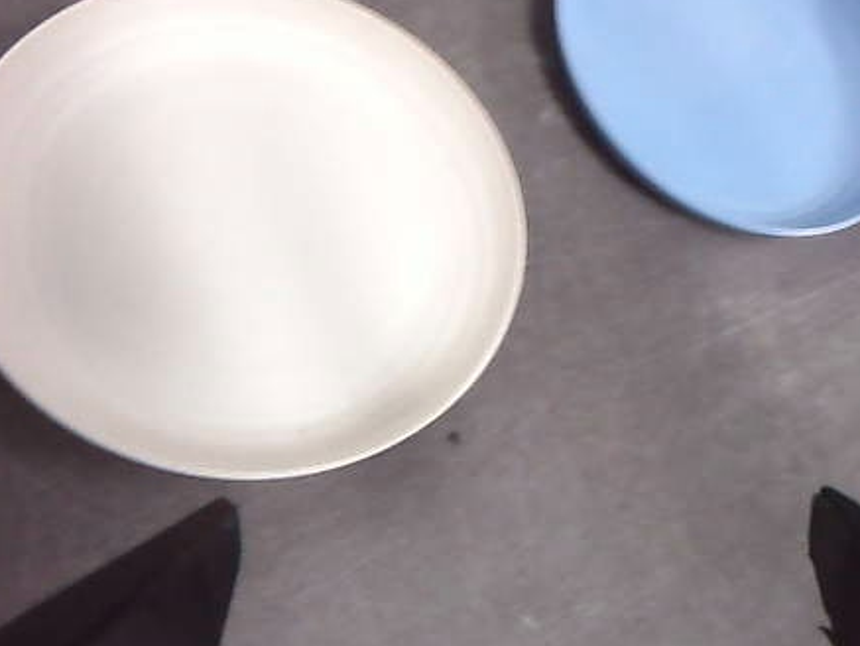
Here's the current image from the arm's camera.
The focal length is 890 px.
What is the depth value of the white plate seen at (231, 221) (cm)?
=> about 34.6 centimetres
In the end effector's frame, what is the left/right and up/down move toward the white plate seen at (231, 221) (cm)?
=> 11.6 centimetres to the left, then 2.0 centimetres down
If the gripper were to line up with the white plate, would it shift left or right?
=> left
